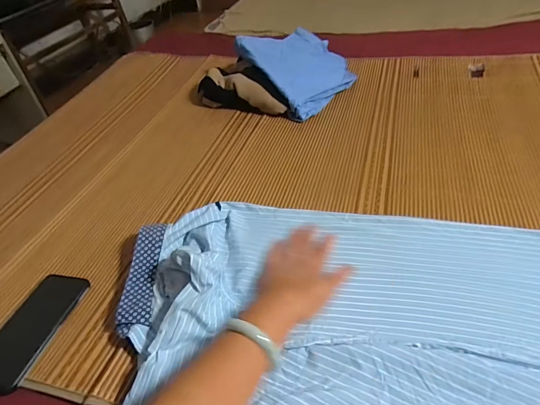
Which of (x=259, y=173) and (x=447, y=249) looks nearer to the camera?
(x=447, y=249)

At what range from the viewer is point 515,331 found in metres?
0.424

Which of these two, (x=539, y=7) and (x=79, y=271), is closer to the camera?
(x=79, y=271)

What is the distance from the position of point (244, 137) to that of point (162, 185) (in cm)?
20.7

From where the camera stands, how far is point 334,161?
0.702 m

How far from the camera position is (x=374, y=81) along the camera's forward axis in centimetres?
92.2

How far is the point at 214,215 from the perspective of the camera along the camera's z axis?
583mm

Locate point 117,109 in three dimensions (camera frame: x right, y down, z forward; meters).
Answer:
(-0.395, -0.242, 0.929)

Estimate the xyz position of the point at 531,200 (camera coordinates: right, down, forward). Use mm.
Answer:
(428, -3, 588)

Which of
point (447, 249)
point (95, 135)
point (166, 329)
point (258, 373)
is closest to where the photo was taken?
point (258, 373)

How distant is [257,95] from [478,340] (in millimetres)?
641

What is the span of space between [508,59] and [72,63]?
210.3cm

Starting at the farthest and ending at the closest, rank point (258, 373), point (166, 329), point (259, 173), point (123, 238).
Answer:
point (259, 173)
point (123, 238)
point (166, 329)
point (258, 373)

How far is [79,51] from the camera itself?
2.046 metres

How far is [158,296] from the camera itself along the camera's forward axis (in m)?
0.477

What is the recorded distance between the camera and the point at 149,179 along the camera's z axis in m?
0.720

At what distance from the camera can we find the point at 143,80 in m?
1.030

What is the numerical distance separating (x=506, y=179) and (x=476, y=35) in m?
0.730

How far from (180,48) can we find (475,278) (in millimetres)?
1199

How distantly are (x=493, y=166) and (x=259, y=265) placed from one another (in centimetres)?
46.7

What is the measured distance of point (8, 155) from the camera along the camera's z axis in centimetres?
79.0

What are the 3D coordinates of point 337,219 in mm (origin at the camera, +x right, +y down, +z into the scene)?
(109, 27, 578)

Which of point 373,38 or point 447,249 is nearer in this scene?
point 447,249
